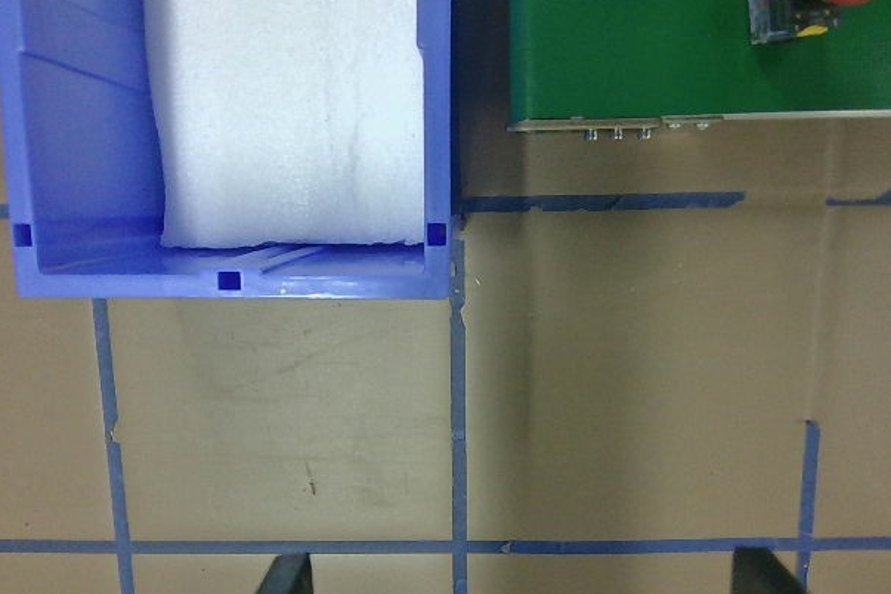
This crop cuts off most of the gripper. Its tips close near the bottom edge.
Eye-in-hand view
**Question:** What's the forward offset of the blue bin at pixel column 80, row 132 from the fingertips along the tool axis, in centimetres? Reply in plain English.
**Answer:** The blue bin lies ahead of the gripper tips, along the gripper axis, by 20.0 cm.

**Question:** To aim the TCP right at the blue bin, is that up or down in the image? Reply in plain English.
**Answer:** In image space, the end effector points at the blue bin after moving up.

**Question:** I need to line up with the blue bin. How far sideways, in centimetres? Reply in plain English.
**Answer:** The lateral move that lines the hand up with the blue bin is 20.8 cm left.

